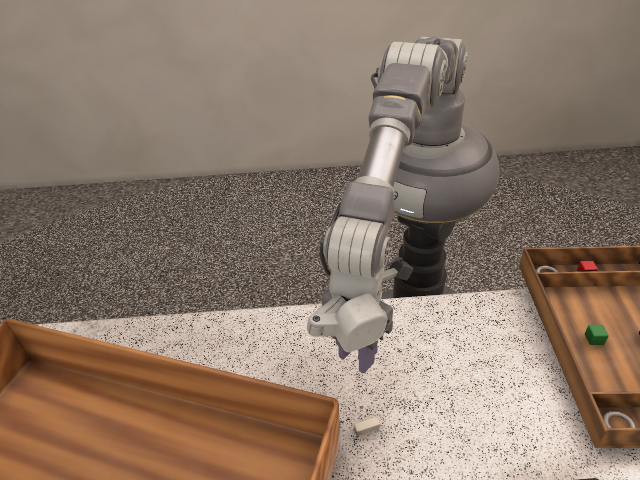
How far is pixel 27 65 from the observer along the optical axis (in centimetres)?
258.1

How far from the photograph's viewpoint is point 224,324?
1.021m

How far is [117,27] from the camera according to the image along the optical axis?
2489 mm

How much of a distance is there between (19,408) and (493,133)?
9.123 ft

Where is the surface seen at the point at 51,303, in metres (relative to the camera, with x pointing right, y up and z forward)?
(-1.216, -0.288, 2.280)

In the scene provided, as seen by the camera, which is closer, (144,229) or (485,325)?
(485,325)

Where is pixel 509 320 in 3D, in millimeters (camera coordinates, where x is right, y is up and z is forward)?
(375, -159, 997)

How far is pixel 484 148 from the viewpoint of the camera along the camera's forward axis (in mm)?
1243

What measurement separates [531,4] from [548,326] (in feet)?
7.120

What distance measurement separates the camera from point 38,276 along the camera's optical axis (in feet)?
7.952

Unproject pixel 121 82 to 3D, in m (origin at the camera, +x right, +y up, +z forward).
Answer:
(-1.051, 0.834, 2.666)

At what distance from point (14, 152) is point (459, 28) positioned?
2555 millimetres

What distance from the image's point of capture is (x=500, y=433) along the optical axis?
32.16 inches

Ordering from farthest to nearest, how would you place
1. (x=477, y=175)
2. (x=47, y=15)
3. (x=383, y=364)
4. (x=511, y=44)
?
(x=511, y=44), (x=47, y=15), (x=477, y=175), (x=383, y=364)

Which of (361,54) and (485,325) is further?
(361,54)

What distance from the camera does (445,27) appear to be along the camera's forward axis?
8.471ft

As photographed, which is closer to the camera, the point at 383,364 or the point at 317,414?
the point at 317,414

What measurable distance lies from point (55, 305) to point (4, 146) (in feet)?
3.870

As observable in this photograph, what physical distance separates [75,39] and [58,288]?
123.8 cm

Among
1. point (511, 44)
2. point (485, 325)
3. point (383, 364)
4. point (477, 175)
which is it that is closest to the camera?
point (383, 364)

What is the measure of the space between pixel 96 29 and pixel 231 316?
2097mm

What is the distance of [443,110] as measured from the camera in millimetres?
1141

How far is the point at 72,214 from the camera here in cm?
280.7
